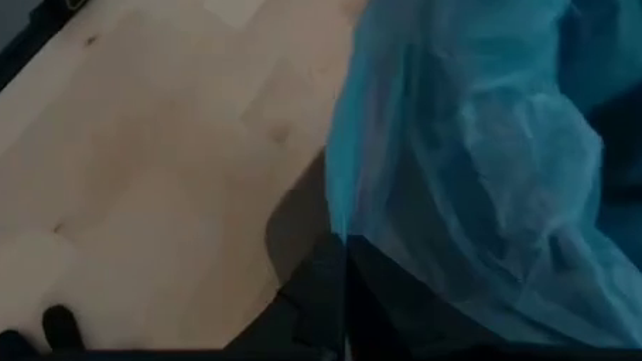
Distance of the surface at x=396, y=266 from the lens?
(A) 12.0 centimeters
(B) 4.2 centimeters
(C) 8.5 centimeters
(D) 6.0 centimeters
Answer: (C) 8.5 centimeters
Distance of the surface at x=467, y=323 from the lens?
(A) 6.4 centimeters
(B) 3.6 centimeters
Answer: (A) 6.4 centimeters
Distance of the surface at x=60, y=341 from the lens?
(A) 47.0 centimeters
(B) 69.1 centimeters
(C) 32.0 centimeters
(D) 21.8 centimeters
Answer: (C) 32.0 centimeters
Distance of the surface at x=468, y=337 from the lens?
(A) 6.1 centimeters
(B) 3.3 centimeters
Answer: (A) 6.1 centimeters
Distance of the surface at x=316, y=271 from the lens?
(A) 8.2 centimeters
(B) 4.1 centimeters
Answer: (A) 8.2 centimeters
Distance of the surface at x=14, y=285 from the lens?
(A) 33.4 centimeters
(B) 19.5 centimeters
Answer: (A) 33.4 centimeters
